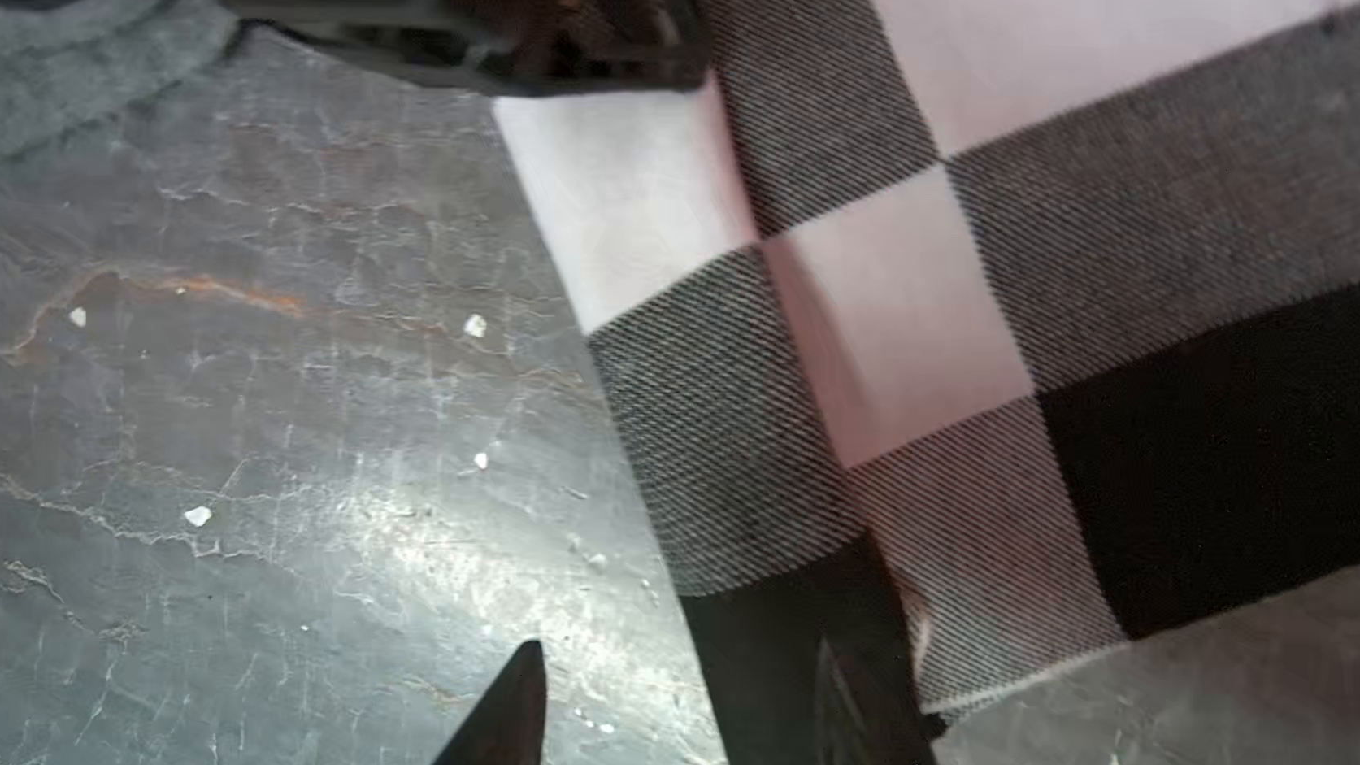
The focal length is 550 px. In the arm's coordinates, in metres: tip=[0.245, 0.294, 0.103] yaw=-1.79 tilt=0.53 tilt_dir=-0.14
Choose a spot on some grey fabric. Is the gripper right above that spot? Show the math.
Grey fabric: pixel (741, 482)
Where the gripper would land: (687, 567)
Error right in the image ≈ 0.015 m
Error up in the image ≈ 0.024 m
Image right, in the arm's axes = (cos(yaw), sin(yaw)) = (cos(-1.79), sin(-1.79)) = (-0.217, -0.976)
Image up, in the arm's axes = (-sin(yaw), cos(yaw)) = (0.976, -0.217)
Move = error right * image right + error up * image up = 0.015 * (-0.217, -0.976) + 0.024 * (0.976, -0.217) = (0.020, -0.020) m
New position = tip + move = (0.245, 0.294) + (0.020, -0.020) = (0.265, 0.274) m
Length of the move = sqrt(0.020^2 + (-0.020)^2) = 0.028 m
Lined up (within 0.02 m)? 0.028 >= 0.02, so no
